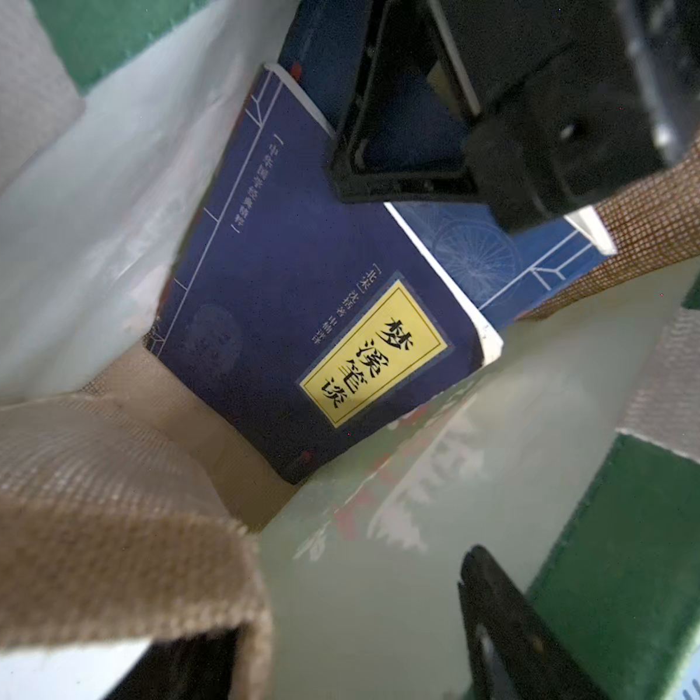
(1) How about the yellow label, does it exceed 1 cm across?
Solution: Yes
(2) What distance separates the yellow label located at [392, 341] from the navy book located at [318, 326]?
Solution: 3.8 cm
(3) depth from camera for the navy book located at [318, 326]
Solution: 19.2 cm
(4) Guess how far the yellow label is from the lens.
Solution: 18.0 cm
